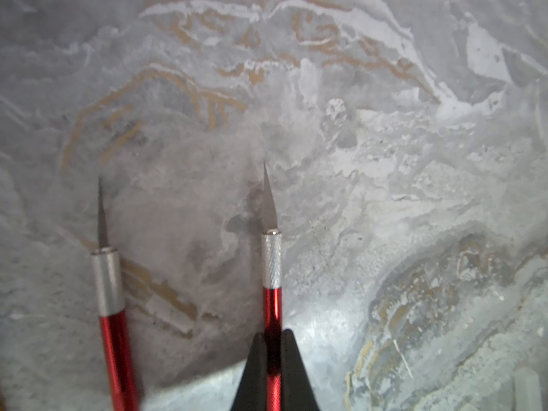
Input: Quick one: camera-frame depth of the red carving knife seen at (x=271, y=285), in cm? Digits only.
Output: 9.3
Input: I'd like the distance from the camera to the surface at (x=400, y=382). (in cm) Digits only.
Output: 11.9
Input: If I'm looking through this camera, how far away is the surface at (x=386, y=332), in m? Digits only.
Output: 0.114
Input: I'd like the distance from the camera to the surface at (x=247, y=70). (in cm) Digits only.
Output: 8.8
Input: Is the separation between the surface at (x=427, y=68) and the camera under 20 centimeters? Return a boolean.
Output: True
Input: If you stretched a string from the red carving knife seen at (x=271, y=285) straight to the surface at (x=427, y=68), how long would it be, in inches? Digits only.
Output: 4.6
